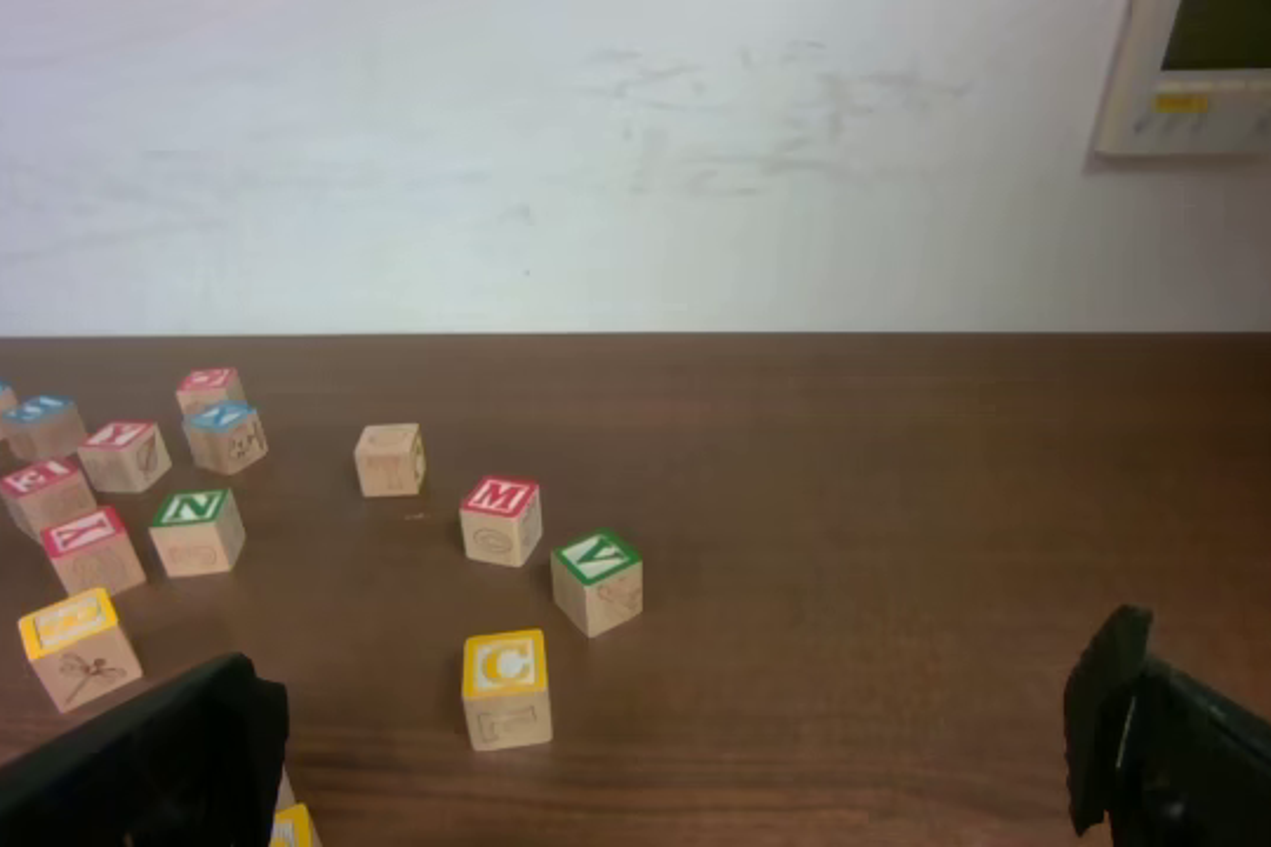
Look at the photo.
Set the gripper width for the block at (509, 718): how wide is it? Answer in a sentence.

The real-world width of the block at (509, 718) is close to 3.0cm.

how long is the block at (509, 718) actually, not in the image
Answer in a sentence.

The object referred to as the block at (509, 718) is roughly 4.1cm long.

